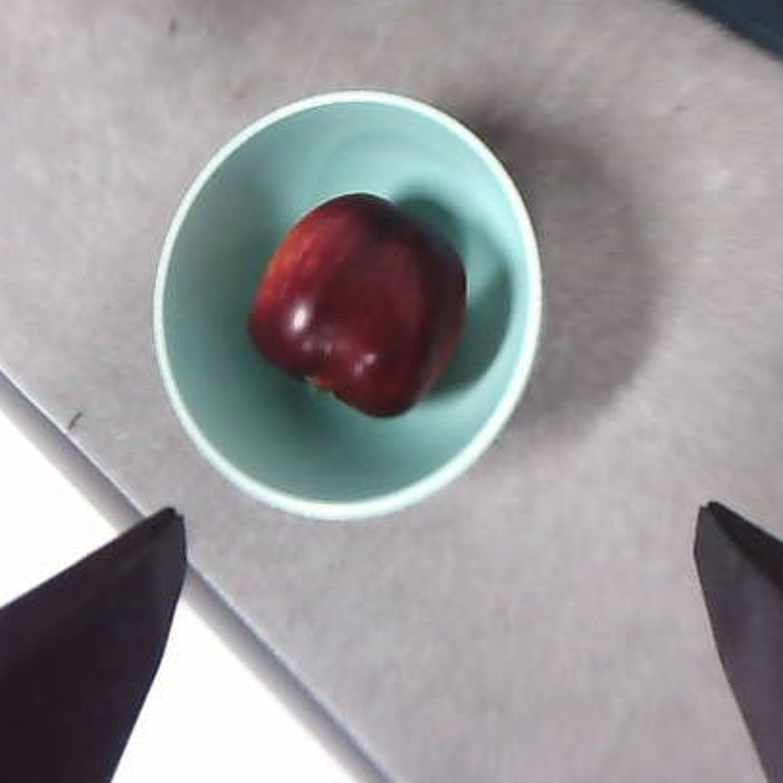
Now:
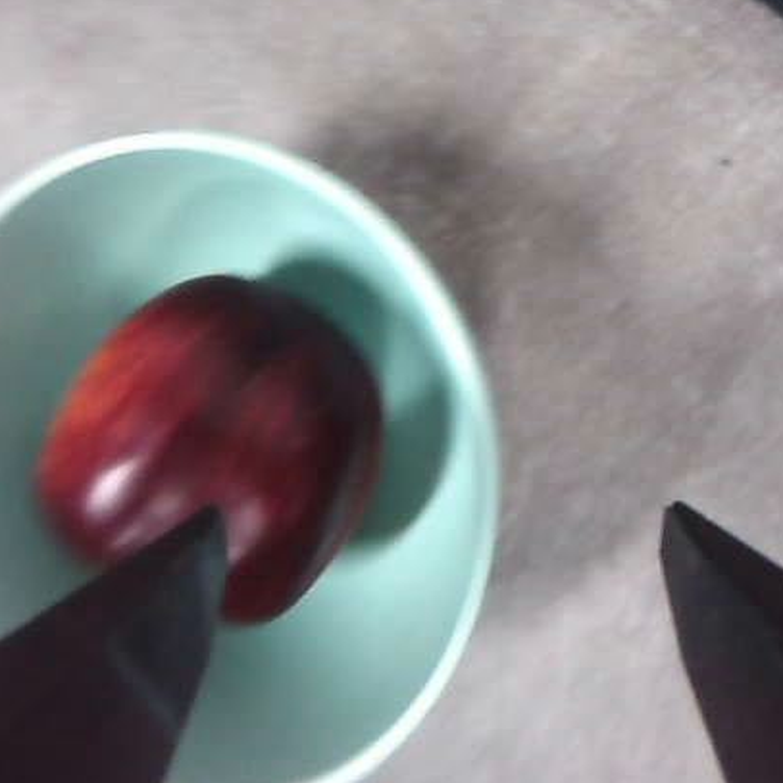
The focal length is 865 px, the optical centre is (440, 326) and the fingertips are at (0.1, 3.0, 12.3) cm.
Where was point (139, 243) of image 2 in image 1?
[304, 194]
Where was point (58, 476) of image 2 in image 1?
[263, 308]
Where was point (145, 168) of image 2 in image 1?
[308, 132]
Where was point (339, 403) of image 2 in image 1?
[436, 263]
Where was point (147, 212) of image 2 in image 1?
[310, 168]
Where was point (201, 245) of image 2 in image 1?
[344, 186]
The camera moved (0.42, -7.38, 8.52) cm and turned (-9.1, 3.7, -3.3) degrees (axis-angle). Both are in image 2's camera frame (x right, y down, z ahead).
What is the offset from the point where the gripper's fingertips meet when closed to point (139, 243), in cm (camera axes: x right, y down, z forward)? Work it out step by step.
In image 1: (304, 194)
Lens distortion: small
With the camera's turn undone = (304, 194) rotated by (9.1, -3.7, 3.3) degrees = (252, 36)
Parallax in y = 36 − 243 = -207 px
Pixels from centre = 36 − 326 = -290 px
Depth = (focal length × move down − pixels from centre × move ahead) ÷ parallax = (865 × (-7.38) − (-290) × 8.52) ÷ (-207) = (-6383.7 − (-2470.8)) ÷ (-207) = -3912.9 ÷ (-207) = 18.9 cm
Right of the camera = (x − centre x) × depth ÷ focal length = (139 − 440) × 18.9 ÷ 865 = -6.6 cm
Down from the camera = (y − centre y) × depth ÷ focal length = (243 − 326) × 18.9 ÷ 865 = -1.8 cm
From the fingertips = (right, down, depth) − fingertips = (-6.6, -1.8, 18.9) − (0.1, 3.0, 12.3) = (-6.7, -4.8, 6.6) cm
Is that point where the fingertips would close? no
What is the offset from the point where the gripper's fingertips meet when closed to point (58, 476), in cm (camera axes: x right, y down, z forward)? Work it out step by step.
In image 1: (263, 308)
Lens distortion: small
With the camera's turn undone = (263, 308) rotated by (9.1, -3.7, 3.3) degrees = (206, 155)
Parallax in y = 155 − 476 = -321 px
Pixels from centre = 155 − 326 = -171 px
Depth = (focal length × move down − pixels from centre × move ahead) ÷ parallax = (865 × (-7.38) − (-171) × 8.52) ÷ (-321) = (-6383.7 − (-1456.92)) ÷ (-321) = -4926.78 ÷ (-321) = 15.3 cm
Right of the camera = (x − centre x) × depth ÷ focal length = (58 − 440) × 15.3 ÷ 865 = -6.8 cm
Down from the camera = (y − centre y) × depth ÷ focal length = (476 − 326) × 15.3 ÷ 865 = 2.7 cm
From the fingertips = (right, down, depth) − fingertips = (-6.8, 2.7, 15.3) − (0.1, 3.0, 12.3) = (-6.9, -0.3, 3.0) cm
Is that point where the fingertips would close? no
